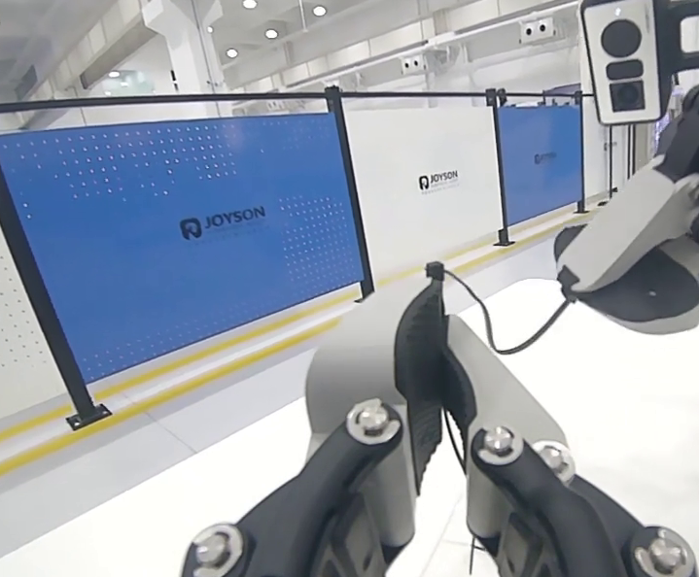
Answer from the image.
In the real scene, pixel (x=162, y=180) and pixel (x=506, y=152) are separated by 2482 mm, point to point.
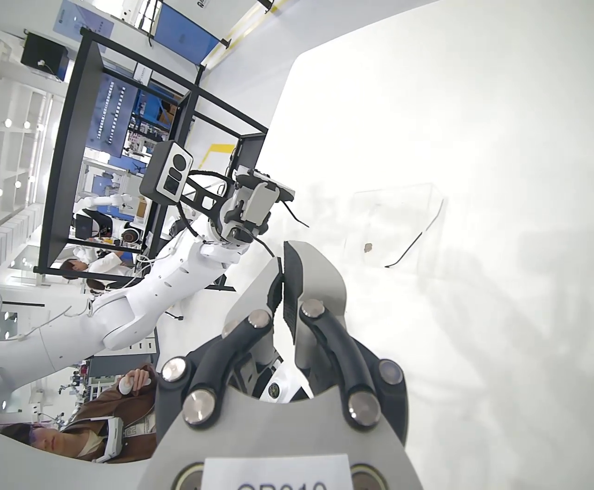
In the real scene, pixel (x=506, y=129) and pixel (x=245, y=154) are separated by 1052 mm, point to point.
